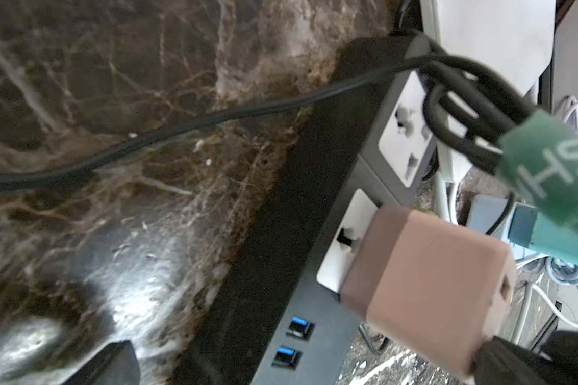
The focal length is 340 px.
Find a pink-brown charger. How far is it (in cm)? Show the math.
Pixel: (425, 300)
Opposite edges: (398, 343), (462, 227)
Span in pixels = √((462 - 398)² + (343 - 227)²) = 132 px
Actual span ≈ 4.1 cm
Distance = focal length · actual span / span in pixels = 340 · 4.1 / 132 = 10.6 cm
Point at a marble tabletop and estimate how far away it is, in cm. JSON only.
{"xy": [27, 19], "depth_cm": 7.9}
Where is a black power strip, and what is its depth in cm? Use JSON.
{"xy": [292, 204], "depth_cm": 12.6}
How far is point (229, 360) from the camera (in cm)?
11.2
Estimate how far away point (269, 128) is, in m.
0.130
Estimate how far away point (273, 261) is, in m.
0.119
